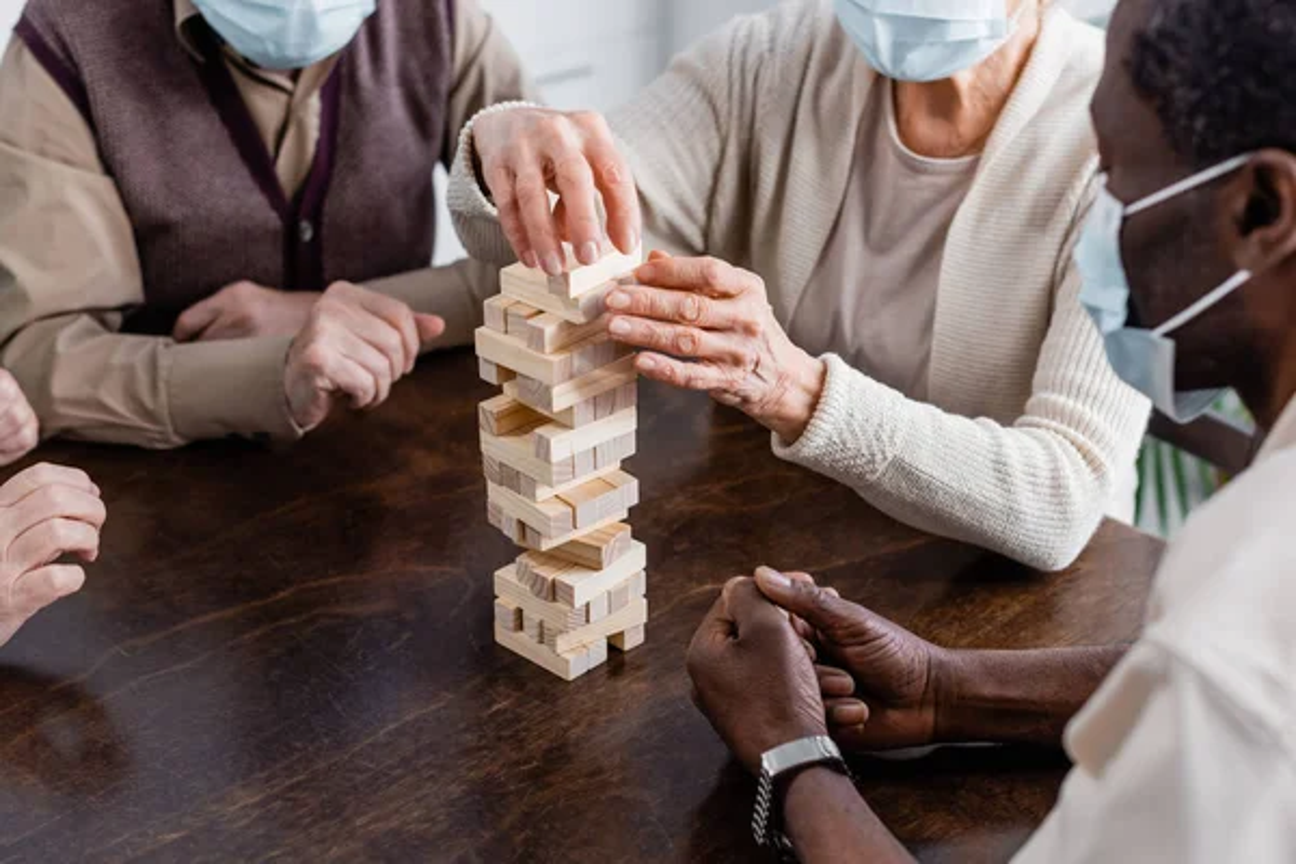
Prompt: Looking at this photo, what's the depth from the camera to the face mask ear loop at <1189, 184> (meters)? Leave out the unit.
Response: 1.107

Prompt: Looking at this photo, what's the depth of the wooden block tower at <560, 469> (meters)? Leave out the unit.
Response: 1.339

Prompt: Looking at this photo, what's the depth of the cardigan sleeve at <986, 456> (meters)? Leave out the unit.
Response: 1.496

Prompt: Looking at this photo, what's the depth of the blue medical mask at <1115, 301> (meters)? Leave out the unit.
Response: 1.222

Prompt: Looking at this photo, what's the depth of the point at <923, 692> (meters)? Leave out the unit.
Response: 1.317

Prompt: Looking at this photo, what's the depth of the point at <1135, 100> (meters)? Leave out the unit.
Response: 1.123

